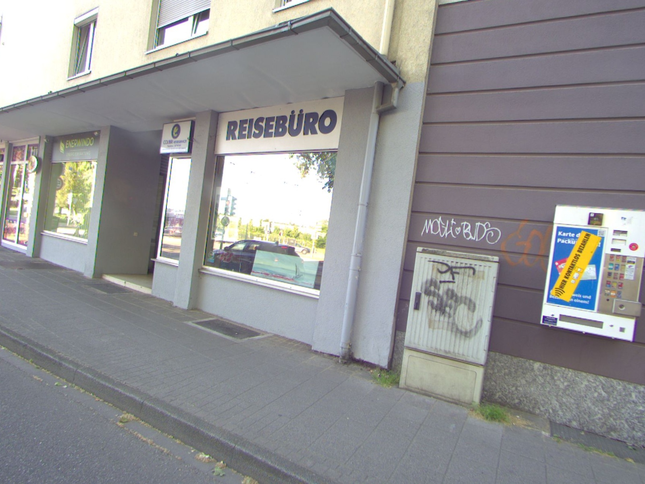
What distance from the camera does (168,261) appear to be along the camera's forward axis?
23.4 ft

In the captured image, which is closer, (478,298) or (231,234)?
(478,298)

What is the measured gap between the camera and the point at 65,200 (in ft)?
36.2

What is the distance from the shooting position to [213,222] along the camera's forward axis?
260 inches

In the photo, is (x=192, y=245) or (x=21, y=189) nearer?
(x=192, y=245)

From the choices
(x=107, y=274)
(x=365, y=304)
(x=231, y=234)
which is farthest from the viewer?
(x=107, y=274)

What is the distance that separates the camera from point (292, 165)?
7.33 metres

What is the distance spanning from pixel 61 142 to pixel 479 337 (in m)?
11.0

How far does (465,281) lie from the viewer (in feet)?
12.3

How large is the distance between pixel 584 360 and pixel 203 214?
5.37 metres

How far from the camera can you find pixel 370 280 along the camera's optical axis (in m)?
4.51

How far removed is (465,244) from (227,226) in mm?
3753

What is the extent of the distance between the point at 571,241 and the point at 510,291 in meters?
0.71

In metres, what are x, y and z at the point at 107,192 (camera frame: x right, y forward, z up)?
(-4.60, 8.49, 1.02)

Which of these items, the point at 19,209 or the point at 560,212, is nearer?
the point at 560,212

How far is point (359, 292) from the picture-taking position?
180 inches

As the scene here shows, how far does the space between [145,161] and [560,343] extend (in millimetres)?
8703

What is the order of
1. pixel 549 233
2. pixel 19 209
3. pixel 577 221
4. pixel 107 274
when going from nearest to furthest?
pixel 577 221, pixel 549 233, pixel 107 274, pixel 19 209

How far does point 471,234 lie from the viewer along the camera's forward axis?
4.04m

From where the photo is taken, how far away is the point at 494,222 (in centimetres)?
399

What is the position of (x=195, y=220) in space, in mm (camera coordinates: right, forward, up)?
(-2074, 6481, 345)

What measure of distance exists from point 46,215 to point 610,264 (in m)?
12.3

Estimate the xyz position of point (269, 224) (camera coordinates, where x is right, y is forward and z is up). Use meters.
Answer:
(-1.40, 10.43, 0.44)
